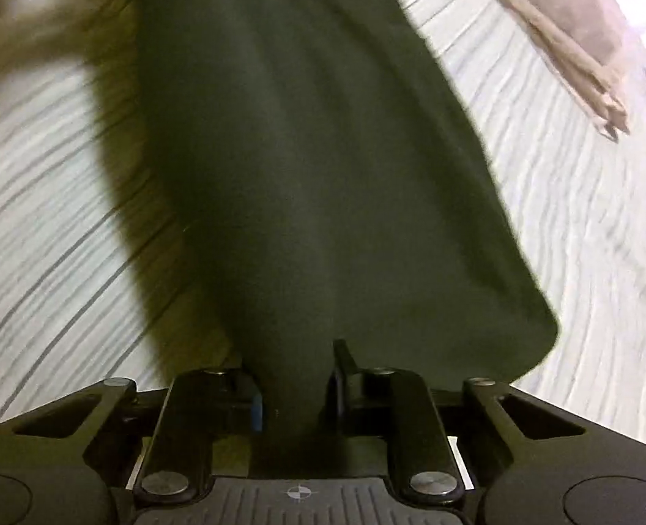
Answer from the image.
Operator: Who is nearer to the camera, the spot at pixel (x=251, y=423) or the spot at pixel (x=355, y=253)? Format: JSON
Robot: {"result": "spot at pixel (x=251, y=423)"}
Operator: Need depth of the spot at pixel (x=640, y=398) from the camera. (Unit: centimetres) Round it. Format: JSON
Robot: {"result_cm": 41}
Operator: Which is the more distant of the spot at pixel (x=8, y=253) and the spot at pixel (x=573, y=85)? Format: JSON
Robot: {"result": "spot at pixel (x=573, y=85)"}
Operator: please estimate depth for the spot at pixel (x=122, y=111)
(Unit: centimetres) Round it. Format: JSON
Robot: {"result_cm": 20}
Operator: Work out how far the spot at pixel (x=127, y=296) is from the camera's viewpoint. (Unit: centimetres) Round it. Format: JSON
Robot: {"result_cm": 18}
